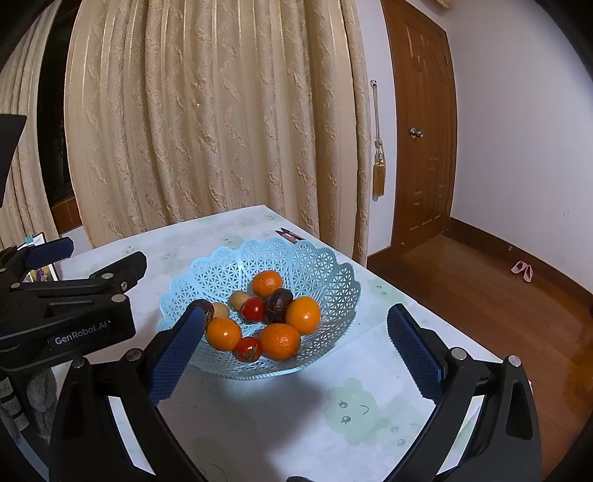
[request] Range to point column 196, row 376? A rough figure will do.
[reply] About 7in.
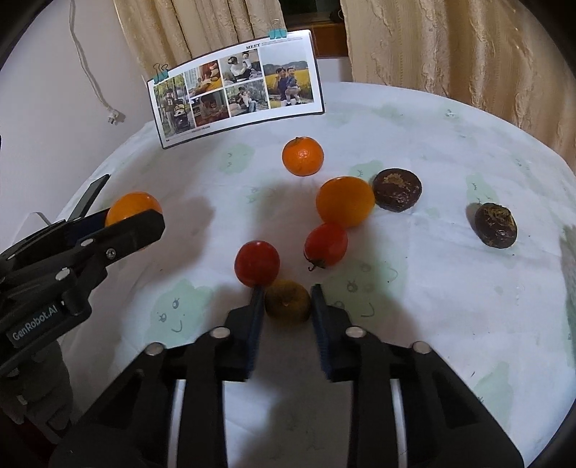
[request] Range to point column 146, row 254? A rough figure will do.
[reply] About 7in.
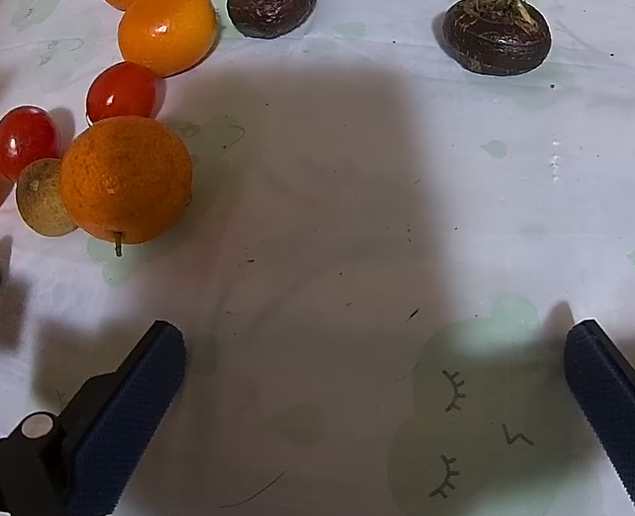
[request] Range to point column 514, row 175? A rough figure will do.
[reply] About 5in.
